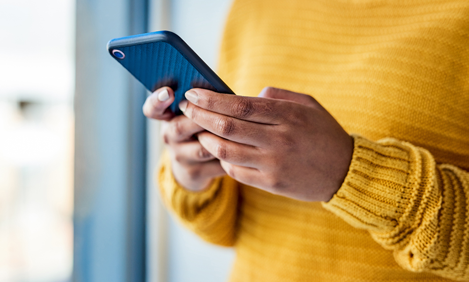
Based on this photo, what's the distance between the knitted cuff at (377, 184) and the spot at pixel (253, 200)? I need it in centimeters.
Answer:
19.2
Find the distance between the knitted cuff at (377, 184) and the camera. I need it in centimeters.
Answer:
33.3
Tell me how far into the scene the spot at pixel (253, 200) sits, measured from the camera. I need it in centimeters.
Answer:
49.4
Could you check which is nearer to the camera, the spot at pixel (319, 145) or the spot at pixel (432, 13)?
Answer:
spot at pixel (319, 145)
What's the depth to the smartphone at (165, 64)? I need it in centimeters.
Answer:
32.7
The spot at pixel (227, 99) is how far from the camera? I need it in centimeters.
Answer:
29.6
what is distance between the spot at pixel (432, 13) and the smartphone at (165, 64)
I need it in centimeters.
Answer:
28.2
